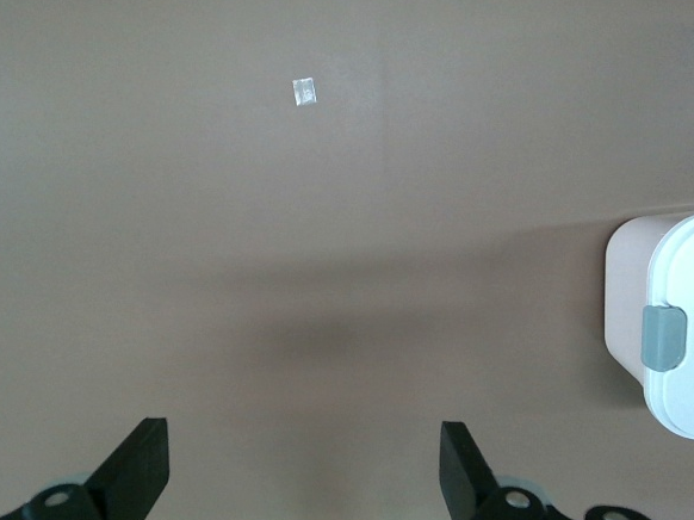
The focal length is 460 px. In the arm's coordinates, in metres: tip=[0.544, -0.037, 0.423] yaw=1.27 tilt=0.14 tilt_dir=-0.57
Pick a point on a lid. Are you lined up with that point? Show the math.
Lid: pixel (677, 334)
Spot straight below the gripper: (339, 230)
Gap right in the image ≈ 0.333 m
Gap up in the image ≈ -0.084 m
Image right, in the arm's axes = (cos(yaw), sin(yaw)) = (cos(1.27), sin(1.27)) = (0.296, 0.955)
Image up, in the arm's axes = (-sin(yaw), cos(yaw)) = (-0.955, 0.296)
Move = gap right × image right + gap up × image up = 0.333 × (0.296, 0.955) + (-0.084) × (-0.955, 0.296) = (0.179, 0.293) m
New position = tip + move = (0.544, -0.037) + (0.179, 0.293) = (0.723, 0.256) m
Length of the move = √(0.179² + 0.293²) = 0.343 m
Lined up (within 0.02 m)? 0.343 ≥ 0.02, so no
